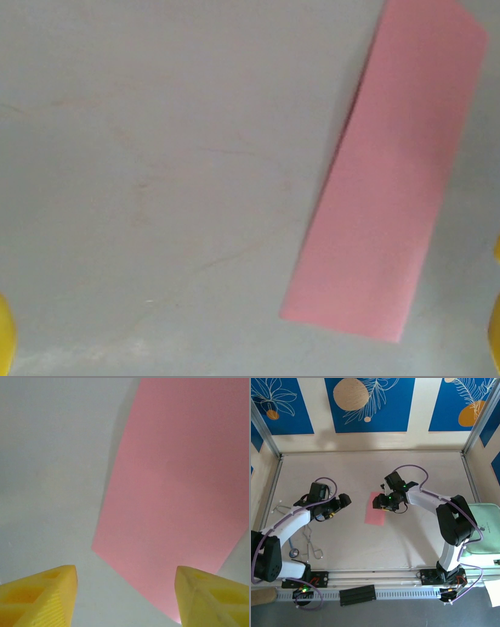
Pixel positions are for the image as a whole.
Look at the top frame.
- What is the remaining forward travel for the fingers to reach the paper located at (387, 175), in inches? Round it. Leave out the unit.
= 6
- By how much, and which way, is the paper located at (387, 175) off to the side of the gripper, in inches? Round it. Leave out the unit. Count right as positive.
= 3
